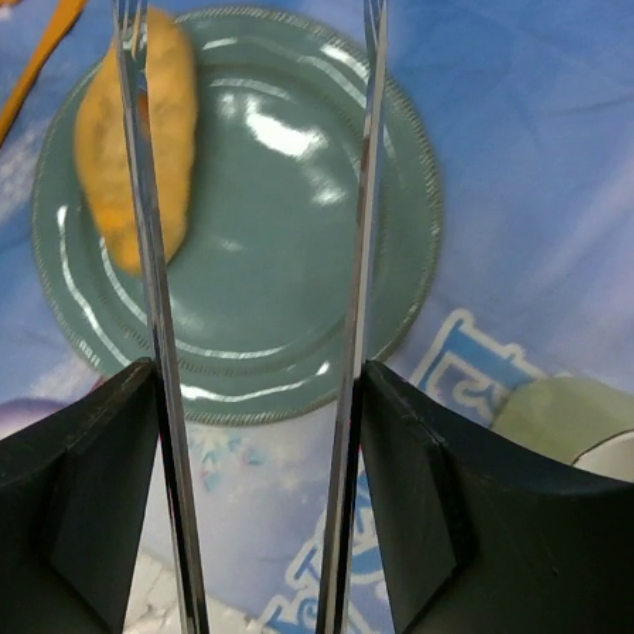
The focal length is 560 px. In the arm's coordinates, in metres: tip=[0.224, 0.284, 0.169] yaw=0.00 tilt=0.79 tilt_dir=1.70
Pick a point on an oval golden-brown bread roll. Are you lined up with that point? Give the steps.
Oval golden-brown bread roll: at (99, 145)
Going straight down, the gripper lands at: (296, 308)
Gap right in the image: about -0.093 m
Gap up in the image: about 0.083 m
Image right, in the arm's axes = (cos(yaw), sin(yaw)) = (cos(0.00), sin(0.00)) = (1.000, 0.000)
Image up, in the arm's axes = (-sin(yaw), cos(yaw)) = (0.000, 1.000)
Move = gap right * image right + gap up * image up = -0.093 * (1.000, 0.000) + 0.083 * (0.000, 1.000) = (-0.093, 0.083) m
New position = tip + move = (0.224, 0.284) + (-0.093, 0.083) = (0.131, 0.367) m
Distance to move = sqrt((-0.093)^2 + 0.083^2) = 0.125 m
Lined up (within 0.02 m)? 0.125 >= 0.02, so no
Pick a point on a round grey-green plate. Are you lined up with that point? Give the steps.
Round grey-green plate: at (259, 273)
Going straight down, the gripper lands at: (296, 308)
Gap right in the image: about -0.020 m
Gap up in the image: about 0.019 m
Image right, in the arm's axes = (cos(yaw), sin(yaw)) = (cos(0.00), sin(0.00)) = (1.000, 0.000)
Image up, in the arm's axes = (-sin(yaw), cos(yaw)) = (0.000, 1.000)
Move = gap right * image right + gap up * image up = -0.020 * (1.000, 0.000) + 0.019 * (0.000, 1.000) = (-0.020, 0.019) m
New position = tip + move = (0.224, 0.284) + (-0.020, 0.019) = (0.204, 0.303) m
Distance to move = sqrt((-0.020)^2 + 0.019^2) = 0.028 m
Lined up (within 0.02 m)? 0.028 >= 0.02, so no
